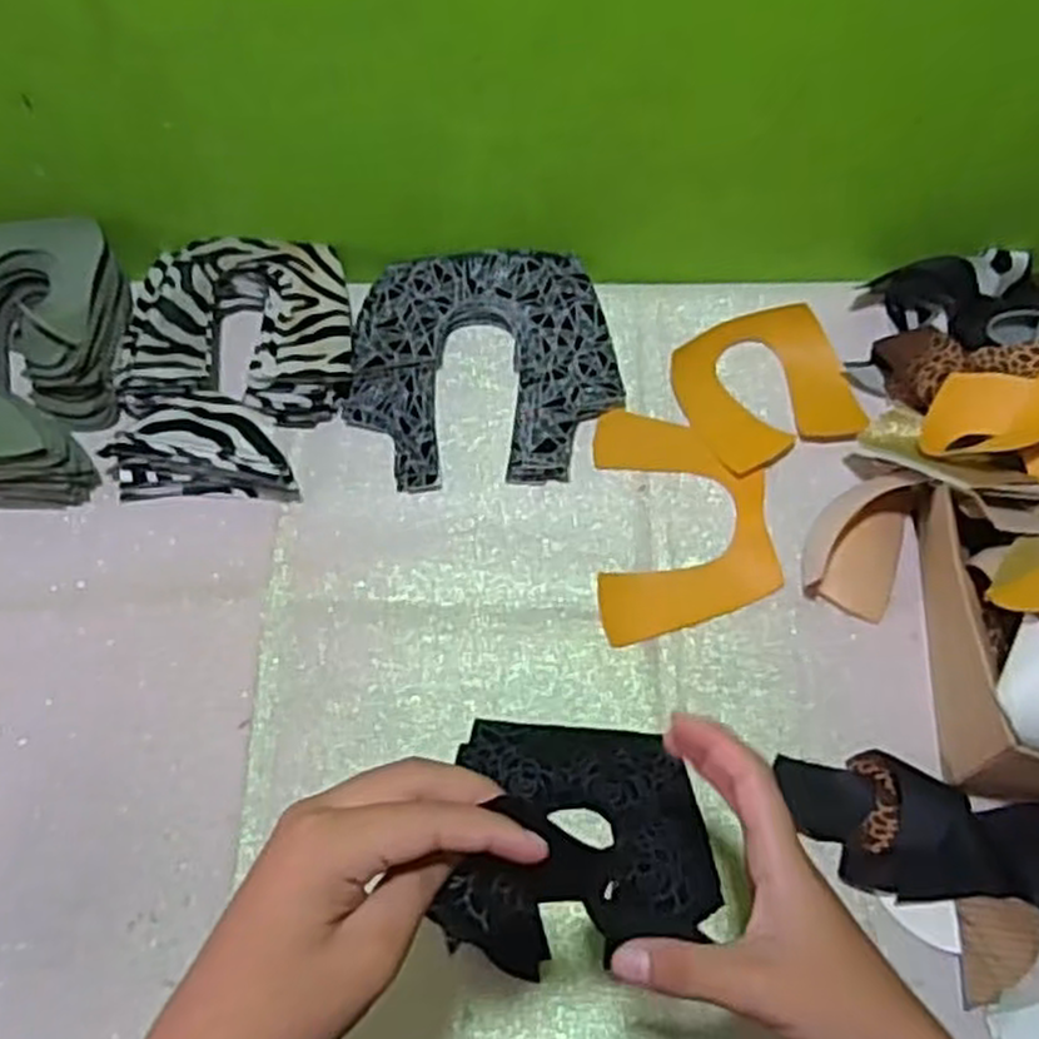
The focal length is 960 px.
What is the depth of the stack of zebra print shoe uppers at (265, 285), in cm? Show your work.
Endpoints: (124, 334), (353, 334)
True size ≈ 17.1 cm
Size in the image = 353 - 124 = 229 px
Depth = focal length * true size / size in the image = 960 * 17.1 / 229 = 71.7 cm
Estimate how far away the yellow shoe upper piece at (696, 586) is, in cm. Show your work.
Endpoints: (620, 410), (620, 648)
True size ≈ 16.3 cm
Size in the image = 648 - 410 = 238 px
Depth = focal length * true size / size in the image = 960 * 16.3 / 238 = 65.7 cm
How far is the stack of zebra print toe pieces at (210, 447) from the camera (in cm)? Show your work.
Endpoints: (97, 452), (282, 452)
True size ≈ 12.9 cm
Size in the image = 282 - 97 = 185 px
Depth = focal length * true size / size in the image = 960 * 12.9 / 185 = 66.9 cm
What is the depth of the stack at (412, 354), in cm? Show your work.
Endpoints: (342, 405), (624, 405)
True size ≈ 20.7 cm
Size in the image = 624 - 342 = 282 px
Depth = focal length * true size / size in the image = 960 * 20.7 / 282 = 70.5 cm
